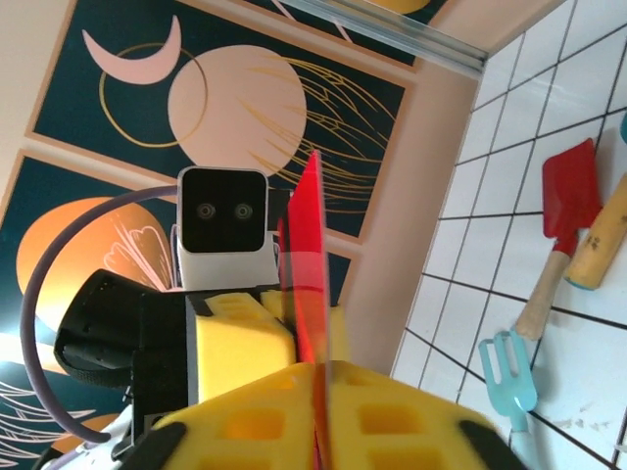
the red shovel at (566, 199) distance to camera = 38.0 centimeters
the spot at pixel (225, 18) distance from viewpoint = 70.1 centimeters
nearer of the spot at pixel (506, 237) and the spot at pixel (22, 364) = the spot at pixel (506, 237)
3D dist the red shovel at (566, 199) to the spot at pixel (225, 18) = 63.6 centimeters
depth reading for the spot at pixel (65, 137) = 66.8 centimeters
